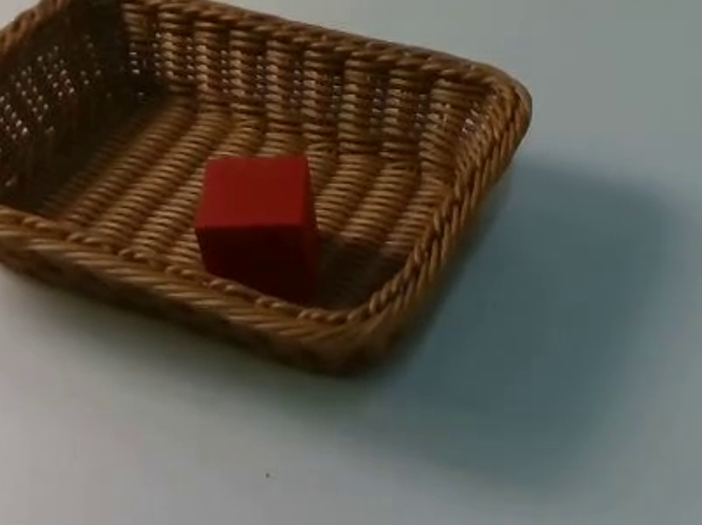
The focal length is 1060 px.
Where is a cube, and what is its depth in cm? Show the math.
Position in the image: (258, 217)
Opposite edges: (195, 228), (315, 228)
Size in pixels = 315 - 195 = 120 px
Actual size ≈ 5.7 cm
Depth = focal length × actual size / size in pixels = 1060 × 5.7 / 120 = 50.4 cm
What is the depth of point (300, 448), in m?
0.486
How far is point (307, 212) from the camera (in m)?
0.520
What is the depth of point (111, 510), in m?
0.472
